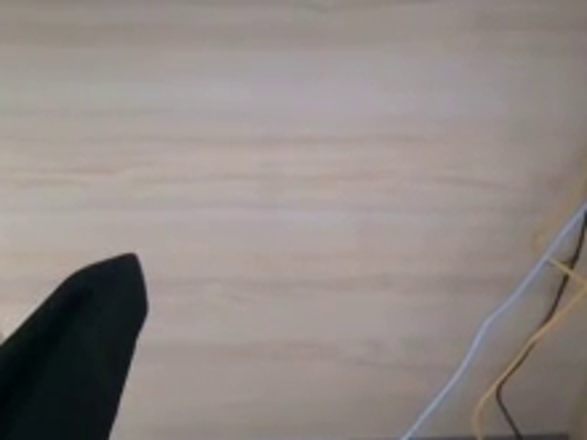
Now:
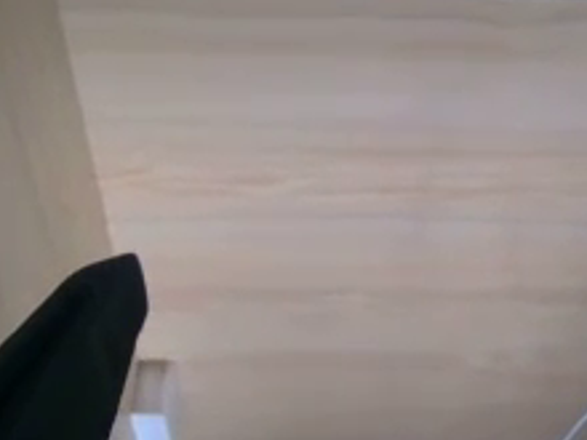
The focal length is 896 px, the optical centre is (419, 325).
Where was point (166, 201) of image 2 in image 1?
[10, 188]
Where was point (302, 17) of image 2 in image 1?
[115, 4]
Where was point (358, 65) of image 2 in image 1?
[179, 52]
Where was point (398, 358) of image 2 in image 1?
[270, 347]
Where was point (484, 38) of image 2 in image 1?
[300, 24]
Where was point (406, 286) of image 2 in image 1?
[265, 274]
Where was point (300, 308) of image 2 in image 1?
[162, 295]
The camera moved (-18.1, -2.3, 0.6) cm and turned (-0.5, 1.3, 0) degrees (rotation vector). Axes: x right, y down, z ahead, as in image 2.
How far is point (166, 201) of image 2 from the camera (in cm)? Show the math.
Match in image 1: (10, 188)
Lens distortion: small
Without the rotation = (10, 188) rotated by (0.5, -1.3, 0) degrees = (-15, 178)
Disparity in x = -15 - 166 = -181 px
Pixels from centre = -15 - 419 = -434 px
Depth = (focal length * move right - pixels from centre * move ahead) / disparity = (896 * (-18.1) - (-434) * 0.6) / (-181) = (-16217.6 - (-260.4)) / (-181) = -15957.2 / (-181) = 88.2 cm
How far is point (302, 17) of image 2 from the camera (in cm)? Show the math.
Match in image 1: (115, 4)
Lens distortion: small
Without the rotation = (115, 4) rotated by (0.5, -1.3, 0) degrees = (91, -7)
Disparity in x = 91 - 302 = -211 px
Pixels from centre = 91 - 419 = -328 px
Depth = (focal length * move right - pixels from centre * move ahead) / disparity = (896 * (-18.1) - (-328) * 0.6) / (-211) = (-16217.6 - (-196.8)) / (-211) = -16020.8 / (-211) = 75.9 cm
